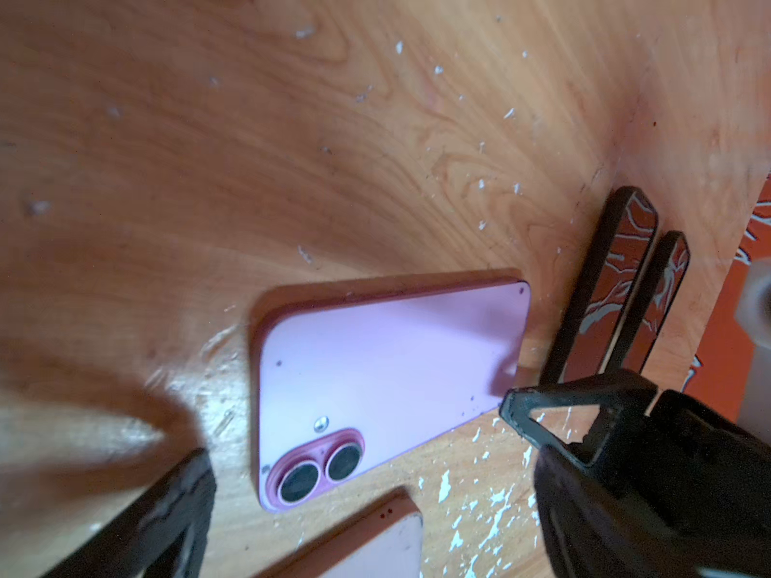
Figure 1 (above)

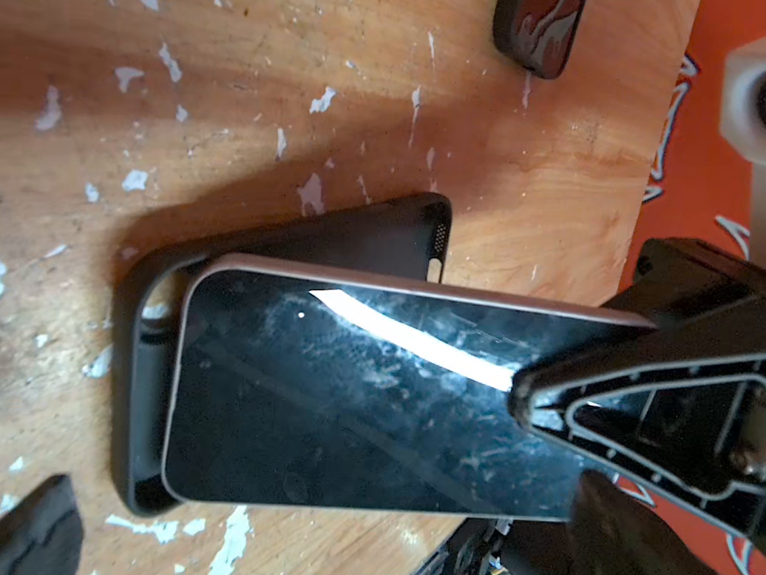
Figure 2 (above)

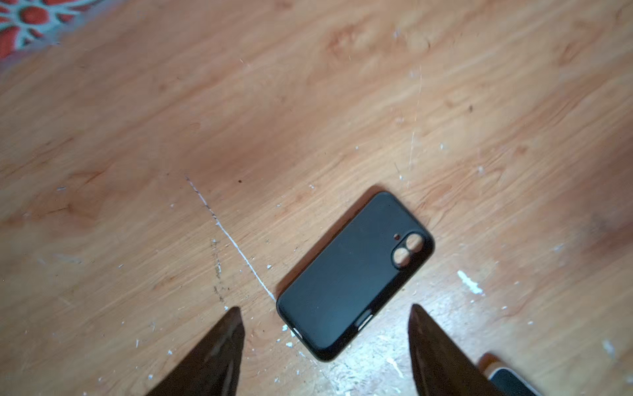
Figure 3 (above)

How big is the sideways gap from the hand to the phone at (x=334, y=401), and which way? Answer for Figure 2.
0.6 centimetres to the right
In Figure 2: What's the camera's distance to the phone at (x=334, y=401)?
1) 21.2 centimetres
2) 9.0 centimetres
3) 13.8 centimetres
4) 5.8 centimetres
3
